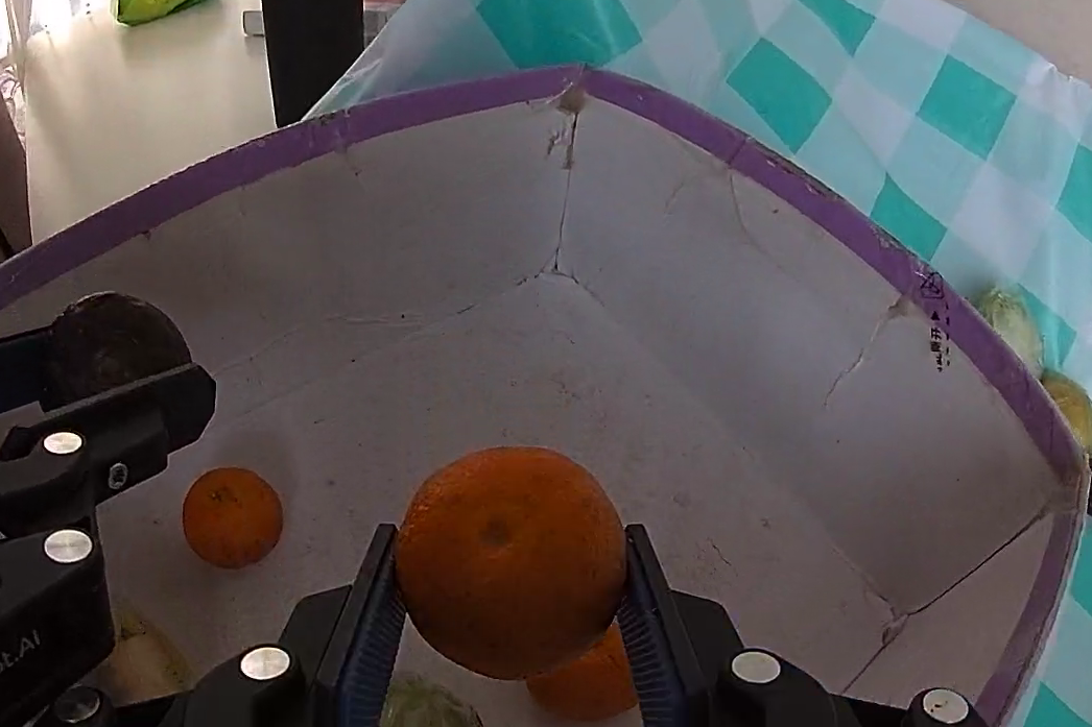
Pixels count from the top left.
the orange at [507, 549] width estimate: 3.8 centimetres.
